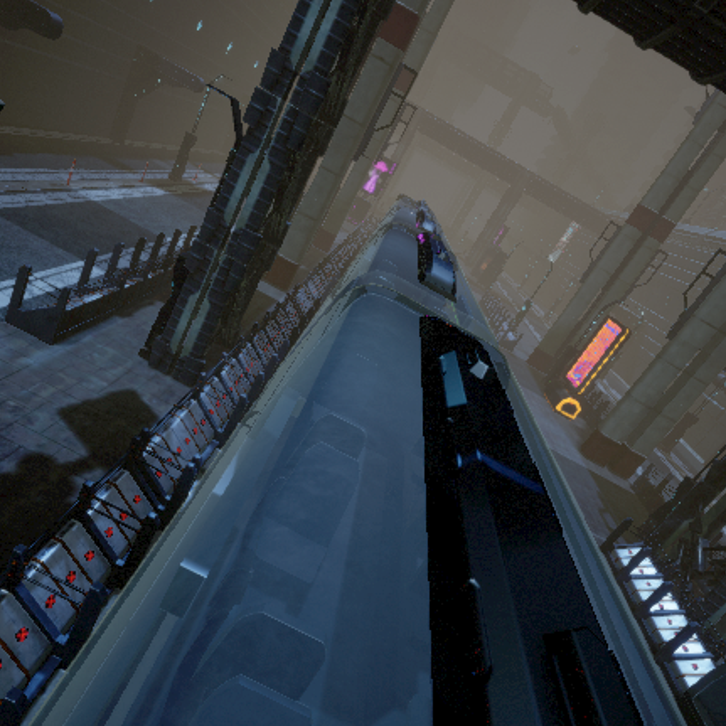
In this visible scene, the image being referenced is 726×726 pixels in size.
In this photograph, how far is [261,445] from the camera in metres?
3.07

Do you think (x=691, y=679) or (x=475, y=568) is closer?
(x=475, y=568)

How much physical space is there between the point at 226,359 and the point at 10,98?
1848cm

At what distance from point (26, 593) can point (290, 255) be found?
1627 cm

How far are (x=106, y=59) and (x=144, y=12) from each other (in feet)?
11.5

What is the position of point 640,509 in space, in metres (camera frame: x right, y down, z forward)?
(10.03, 5.35, 19.73)

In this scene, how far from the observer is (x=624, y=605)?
13.0 m

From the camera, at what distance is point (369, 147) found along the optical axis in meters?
28.7

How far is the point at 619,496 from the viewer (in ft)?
65.0

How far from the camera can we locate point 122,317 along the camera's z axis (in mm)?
12856

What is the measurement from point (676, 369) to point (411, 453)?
18.1 m

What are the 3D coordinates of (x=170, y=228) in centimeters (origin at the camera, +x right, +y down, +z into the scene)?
(-747, -517, 2074)

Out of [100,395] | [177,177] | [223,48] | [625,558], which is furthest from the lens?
[223,48]

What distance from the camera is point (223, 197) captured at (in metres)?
10.3

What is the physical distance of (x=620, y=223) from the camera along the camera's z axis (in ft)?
198

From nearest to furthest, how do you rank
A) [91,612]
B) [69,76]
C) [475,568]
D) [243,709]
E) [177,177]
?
[475,568], [243,709], [91,612], [69,76], [177,177]

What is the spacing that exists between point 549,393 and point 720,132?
15163 millimetres

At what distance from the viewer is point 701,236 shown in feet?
156

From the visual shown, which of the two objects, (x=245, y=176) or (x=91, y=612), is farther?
(x=245, y=176)

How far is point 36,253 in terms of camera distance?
1347cm

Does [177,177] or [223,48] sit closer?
[177,177]

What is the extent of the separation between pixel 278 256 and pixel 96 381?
11.2 m

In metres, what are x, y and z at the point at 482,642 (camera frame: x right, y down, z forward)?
(0.34, 0.81, 1.54)
